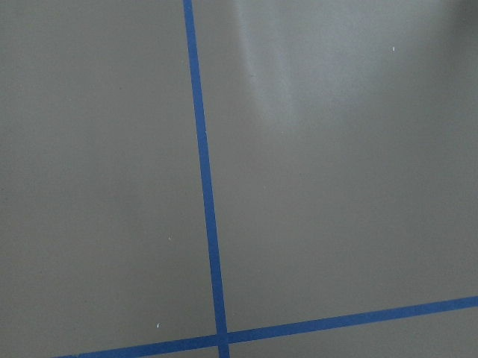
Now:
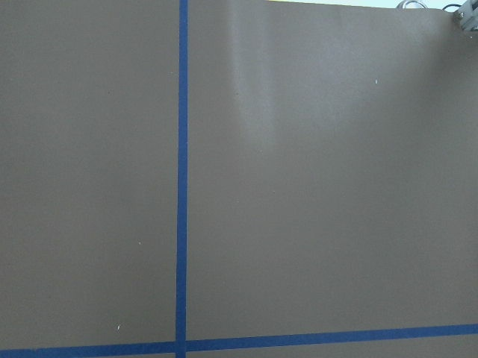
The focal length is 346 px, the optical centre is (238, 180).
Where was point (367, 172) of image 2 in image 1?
[395, 143]
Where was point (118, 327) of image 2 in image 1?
[157, 326]
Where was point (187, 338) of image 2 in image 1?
[228, 330]
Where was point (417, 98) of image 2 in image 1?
[438, 61]
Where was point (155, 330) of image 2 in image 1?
[195, 325]
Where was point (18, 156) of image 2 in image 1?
[37, 162]
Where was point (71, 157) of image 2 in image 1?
[90, 158]
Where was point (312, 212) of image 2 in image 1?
[342, 190]
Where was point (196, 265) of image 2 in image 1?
[229, 255]
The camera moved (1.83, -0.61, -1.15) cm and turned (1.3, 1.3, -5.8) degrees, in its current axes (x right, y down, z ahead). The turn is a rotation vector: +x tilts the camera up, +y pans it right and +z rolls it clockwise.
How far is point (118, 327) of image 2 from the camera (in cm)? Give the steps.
Same point in image 1: (157, 326)
Lens distortion: small
Without the rotation = (157, 326) rotated by (-1.3, -1.3, 5.8) degrees = (133, 327)
Shift in x = 133 - 118 = 15 px
Pixels from centre = 133 - 238 = -105 px
Depth = (focal length · move right - pixels from centre · move ahead) / shift = (346 · 1.83 - (-105) · (-1.15)) / 15 = (633.18 - 120.75) / 15 = 512.43 / 15 = 34.2 cm
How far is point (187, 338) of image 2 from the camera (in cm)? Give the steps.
Same point in image 1: (228, 330)
Lens distortion: small
Without the rotation = (228, 330) rotated by (-1.3, -1.3, 5.8) degrees = (204, 337)
Shift in x = 204 - 187 = 17 px
Pixels from centre = 204 - 238 = -34 px
Depth = (focal length · move right - pixels from centre · move ahead) / shift = (346 · 1.83 - (-34) · (-1.15)) / 17 = (633.18 - 39.1) / 17 = 594.08 / 17 = 34.9 cm
